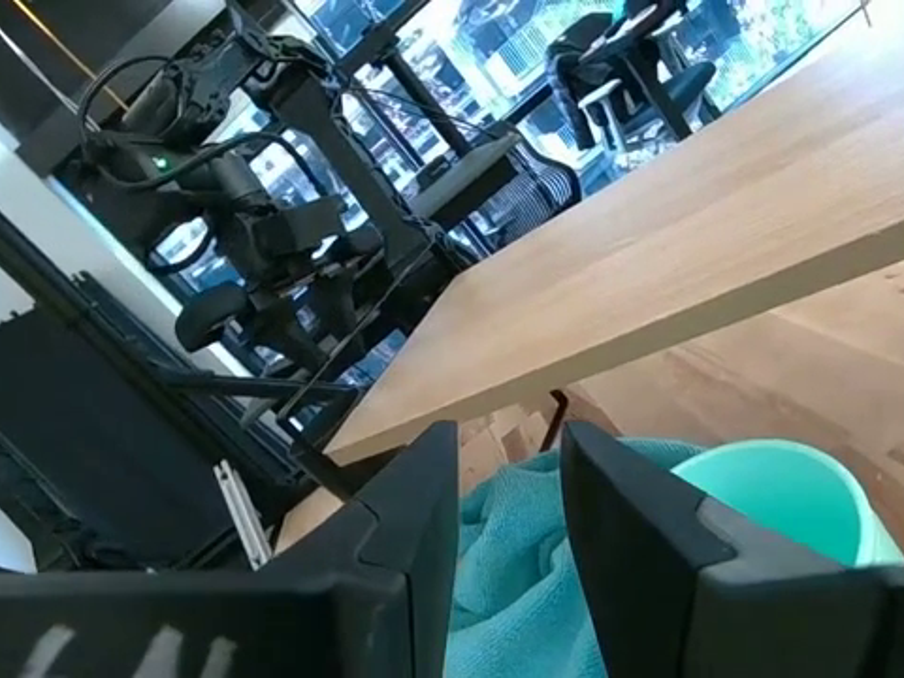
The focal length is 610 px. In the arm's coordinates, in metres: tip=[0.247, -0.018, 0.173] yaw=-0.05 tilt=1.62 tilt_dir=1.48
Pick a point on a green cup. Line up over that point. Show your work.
Green cup: at (774, 479)
Where the gripper would land: (659, 616)
Offset right in the picture ≈ 0.043 m
Offset up in the picture ≈ 0.094 m
Picture right, in the arm's axes = (cos(yaw), sin(yaw)) = (cos(-0.05), sin(-0.05)) = (0.999, -0.050)
Picture up, in the arm's axes = (-sin(yaw), cos(yaw)) = (0.050, 0.999)
Move = offset right × picture right + offset up × picture up = 0.043 × (0.999, -0.050) + 0.094 × (0.050, 0.999) = (0.048, 0.092) m
Goal = tip + move = (0.247, -0.018) + (0.048, 0.092) = (0.295, 0.074) m
Distance to move = √(0.048² + 0.092²) = 0.104 m
Lined up before the move (within 0.02 m)? 0.104 ≥ 0.02, so no
